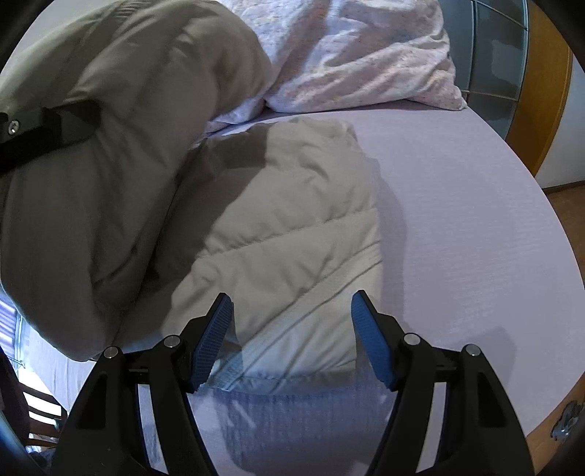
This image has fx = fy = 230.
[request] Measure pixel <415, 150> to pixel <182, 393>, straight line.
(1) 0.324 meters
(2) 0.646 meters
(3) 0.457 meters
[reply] 1
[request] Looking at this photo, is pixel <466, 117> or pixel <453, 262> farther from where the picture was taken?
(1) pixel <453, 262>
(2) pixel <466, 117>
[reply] 2
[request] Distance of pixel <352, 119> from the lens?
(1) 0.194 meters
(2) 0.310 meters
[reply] 2
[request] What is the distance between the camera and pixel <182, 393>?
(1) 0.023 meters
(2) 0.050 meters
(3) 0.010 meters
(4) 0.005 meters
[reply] 2
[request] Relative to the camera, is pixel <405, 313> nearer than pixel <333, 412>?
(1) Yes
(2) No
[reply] 2
